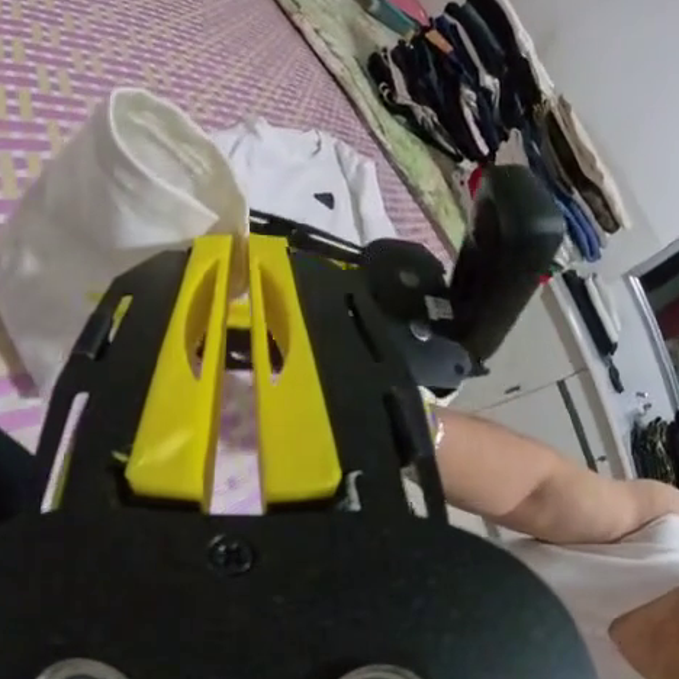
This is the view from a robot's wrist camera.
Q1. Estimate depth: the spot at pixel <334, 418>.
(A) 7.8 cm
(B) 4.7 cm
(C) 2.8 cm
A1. (A)

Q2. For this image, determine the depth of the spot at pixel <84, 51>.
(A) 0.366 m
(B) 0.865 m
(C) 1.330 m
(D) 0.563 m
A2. (A)

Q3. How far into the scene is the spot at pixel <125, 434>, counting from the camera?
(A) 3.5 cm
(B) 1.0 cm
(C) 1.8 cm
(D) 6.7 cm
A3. (D)

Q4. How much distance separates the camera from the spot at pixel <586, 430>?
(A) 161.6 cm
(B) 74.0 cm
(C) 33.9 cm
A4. (A)

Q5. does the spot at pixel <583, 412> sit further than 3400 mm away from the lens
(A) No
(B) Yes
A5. (A)

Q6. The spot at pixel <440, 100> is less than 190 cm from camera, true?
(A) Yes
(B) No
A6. (A)

